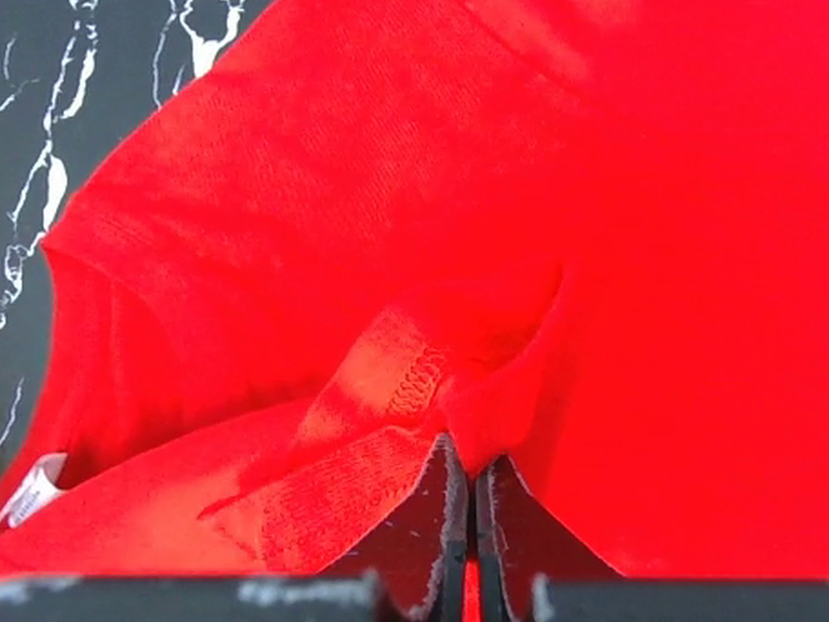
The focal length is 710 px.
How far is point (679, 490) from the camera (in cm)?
20.7
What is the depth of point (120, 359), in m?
0.261
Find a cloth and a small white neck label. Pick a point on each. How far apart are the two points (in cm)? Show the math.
Cloth: pixel (664, 208), depth ≈ 20.3 cm
Small white neck label: pixel (39, 490), depth ≈ 25.6 cm
Gap across the image ≈ 23.1 cm
Depth gap = 25.6 - 20.3 = 5.3 cm
Total distance = sqrt(gap across the image^2 + depth gap^2) = sqrt(23.1^2 + 5.3^2) = 23.7 cm
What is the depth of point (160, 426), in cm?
25.8
